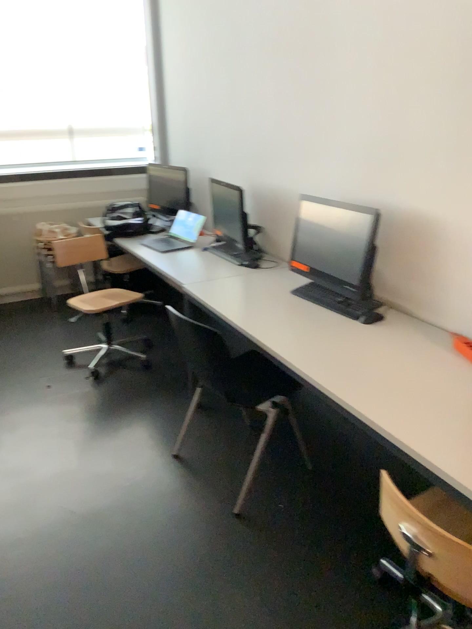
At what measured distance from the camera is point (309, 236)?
97.8 inches

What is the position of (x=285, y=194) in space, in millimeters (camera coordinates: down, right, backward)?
(-649, 287, -2996)

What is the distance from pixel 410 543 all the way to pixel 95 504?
4.53 ft

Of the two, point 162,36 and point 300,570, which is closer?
point 300,570

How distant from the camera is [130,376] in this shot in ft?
11.0

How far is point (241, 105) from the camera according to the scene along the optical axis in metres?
3.26

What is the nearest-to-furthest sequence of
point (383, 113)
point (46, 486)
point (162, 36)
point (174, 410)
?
point (383, 113), point (46, 486), point (174, 410), point (162, 36)

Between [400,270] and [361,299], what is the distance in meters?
0.21

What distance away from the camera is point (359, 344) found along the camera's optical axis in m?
2.03

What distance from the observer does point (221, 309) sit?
2.40 meters

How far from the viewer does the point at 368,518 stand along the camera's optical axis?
2.13 meters

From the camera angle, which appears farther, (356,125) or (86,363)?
(86,363)

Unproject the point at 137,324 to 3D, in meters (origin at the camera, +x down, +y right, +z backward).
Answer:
(0.13, -0.78, -4.18)

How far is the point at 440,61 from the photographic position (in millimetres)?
1921

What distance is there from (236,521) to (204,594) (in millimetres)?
360

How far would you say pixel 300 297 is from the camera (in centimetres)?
253

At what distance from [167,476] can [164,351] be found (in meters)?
1.34

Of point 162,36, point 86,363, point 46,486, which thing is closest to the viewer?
point 46,486

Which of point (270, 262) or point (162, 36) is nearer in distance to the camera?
point (270, 262)

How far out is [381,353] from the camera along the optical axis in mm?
1949

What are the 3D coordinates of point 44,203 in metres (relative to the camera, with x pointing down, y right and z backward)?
(-0.91, -1.68, -4.60)

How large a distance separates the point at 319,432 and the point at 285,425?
7.1 inches

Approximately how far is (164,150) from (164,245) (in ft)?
4.49
